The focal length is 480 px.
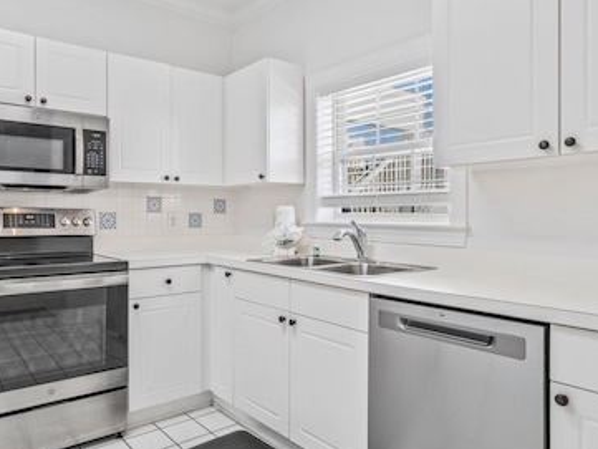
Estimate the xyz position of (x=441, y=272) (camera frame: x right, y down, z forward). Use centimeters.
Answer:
(61, 21, 215)

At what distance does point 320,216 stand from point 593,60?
1667mm

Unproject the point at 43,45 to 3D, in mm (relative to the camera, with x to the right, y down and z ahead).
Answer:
(-1359, -951, 2440)

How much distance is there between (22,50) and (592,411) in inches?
110

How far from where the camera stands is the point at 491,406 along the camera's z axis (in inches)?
58.7

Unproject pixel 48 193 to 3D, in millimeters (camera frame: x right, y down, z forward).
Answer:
(-1460, -184, 2686)

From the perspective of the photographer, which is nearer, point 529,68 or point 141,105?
point 529,68

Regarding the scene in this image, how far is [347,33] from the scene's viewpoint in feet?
9.08

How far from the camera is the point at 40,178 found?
236 cm

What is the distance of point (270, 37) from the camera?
330 centimetres

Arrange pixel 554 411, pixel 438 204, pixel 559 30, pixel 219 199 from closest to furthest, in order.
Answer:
pixel 554 411
pixel 559 30
pixel 438 204
pixel 219 199

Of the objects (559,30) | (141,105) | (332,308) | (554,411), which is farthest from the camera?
(141,105)

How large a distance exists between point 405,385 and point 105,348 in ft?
4.96

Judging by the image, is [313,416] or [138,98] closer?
[313,416]

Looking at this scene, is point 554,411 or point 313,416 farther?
point 313,416

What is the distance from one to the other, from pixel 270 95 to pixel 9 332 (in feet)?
6.14

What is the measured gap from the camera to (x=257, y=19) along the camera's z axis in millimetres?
3421

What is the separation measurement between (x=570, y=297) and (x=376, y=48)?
5.35 ft

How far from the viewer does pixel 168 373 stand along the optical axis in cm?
261

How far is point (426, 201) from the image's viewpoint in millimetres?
2419

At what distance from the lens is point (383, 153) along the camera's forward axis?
2.64 m

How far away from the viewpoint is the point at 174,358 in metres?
2.64

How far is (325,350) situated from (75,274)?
1.24 metres
